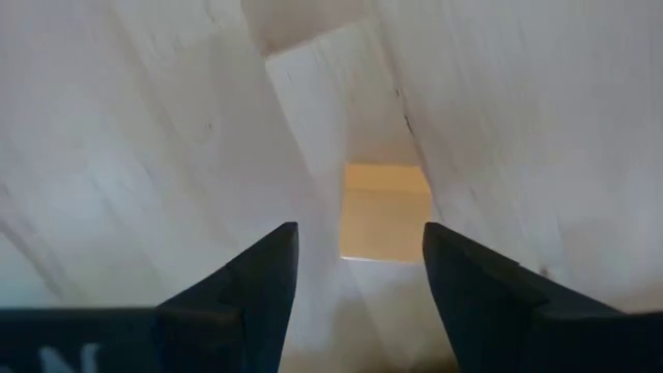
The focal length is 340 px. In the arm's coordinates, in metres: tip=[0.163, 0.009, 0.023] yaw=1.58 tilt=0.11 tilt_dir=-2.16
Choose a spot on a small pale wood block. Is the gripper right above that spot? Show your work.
Small pale wood block: pixel (383, 211)
Where the gripper would land: (363, 222)
Gap right in the image ~ 0.008 m
Gap up in the image ~ 0.003 m
Image right, in the arm's axes = (cos(yaw), sin(yaw)) = (cos(1.58), sin(1.58)) = (-0.009, 1.000)
Image up, in the arm's axes = (-sin(yaw), cos(yaw)) = (-1.000, -0.009)
Move = gap right * image right + gap up * image up = 0.008 * (-0.009, 1.000) + 0.003 * (-1.000, -0.009) = (-0.003, 0.008) m
New position = tip + move = (0.163, 0.009) + (-0.003, 0.008) = (0.160, 0.017) m
Length of the move = sqrt((-0.003)**2 + 0.008**2) = 0.009 m
Lined up (within 0.02 m)? 0.009 < 0.02, so yes
